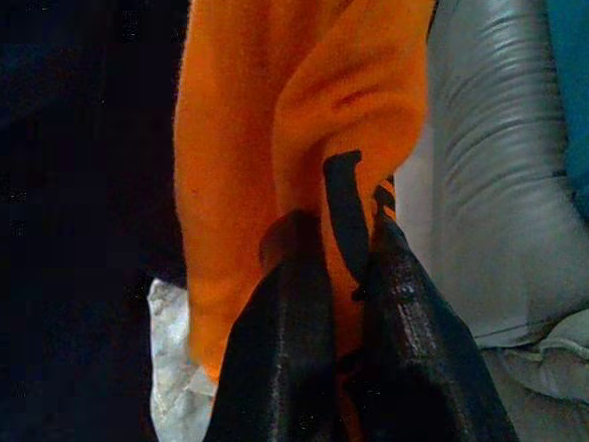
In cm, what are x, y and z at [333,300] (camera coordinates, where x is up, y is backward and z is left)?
(-1.4, -6.9, -0.7)

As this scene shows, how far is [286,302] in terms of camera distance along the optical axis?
62 mm

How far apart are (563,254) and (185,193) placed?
0.37 metres

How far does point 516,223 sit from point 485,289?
0.07 m

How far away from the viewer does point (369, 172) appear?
0.244 ft

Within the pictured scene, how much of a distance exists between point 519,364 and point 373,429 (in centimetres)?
38.1

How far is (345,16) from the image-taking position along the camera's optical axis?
0.224 ft

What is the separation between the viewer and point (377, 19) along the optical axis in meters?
0.07

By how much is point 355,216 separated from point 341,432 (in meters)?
0.04

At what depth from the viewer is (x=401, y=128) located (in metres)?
0.07

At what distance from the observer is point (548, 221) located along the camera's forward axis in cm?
37.6

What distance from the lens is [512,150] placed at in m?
0.43

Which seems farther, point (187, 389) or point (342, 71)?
point (187, 389)

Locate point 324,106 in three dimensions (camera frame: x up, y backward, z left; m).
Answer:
(0.020, -0.071, -0.005)

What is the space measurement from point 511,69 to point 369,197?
1.579 feet

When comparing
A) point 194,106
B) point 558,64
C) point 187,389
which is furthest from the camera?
point 187,389

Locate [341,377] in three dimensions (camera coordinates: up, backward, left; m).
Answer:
(-0.028, -0.072, -0.008)

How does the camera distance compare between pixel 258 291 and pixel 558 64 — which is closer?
pixel 258 291

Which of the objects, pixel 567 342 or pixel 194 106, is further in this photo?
pixel 567 342

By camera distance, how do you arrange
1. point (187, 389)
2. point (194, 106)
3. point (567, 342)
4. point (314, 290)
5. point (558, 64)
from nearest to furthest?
point (314, 290)
point (194, 106)
point (567, 342)
point (558, 64)
point (187, 389)

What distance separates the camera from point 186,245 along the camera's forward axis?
11.1 centimetres

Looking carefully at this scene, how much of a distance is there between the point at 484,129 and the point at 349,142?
1.515ft

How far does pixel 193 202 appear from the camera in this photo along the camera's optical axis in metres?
0.10
